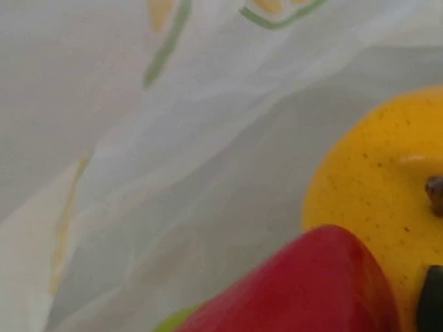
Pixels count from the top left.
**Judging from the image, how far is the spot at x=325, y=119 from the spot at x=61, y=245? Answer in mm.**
around 136 mm

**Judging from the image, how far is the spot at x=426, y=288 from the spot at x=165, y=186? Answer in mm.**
around 154 mm

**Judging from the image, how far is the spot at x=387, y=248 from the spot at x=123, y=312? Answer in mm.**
around 129 mm

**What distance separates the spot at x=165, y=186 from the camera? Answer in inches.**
around 9.3 in

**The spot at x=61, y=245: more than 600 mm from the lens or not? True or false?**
false

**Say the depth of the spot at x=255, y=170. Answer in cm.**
around 22.1 cm

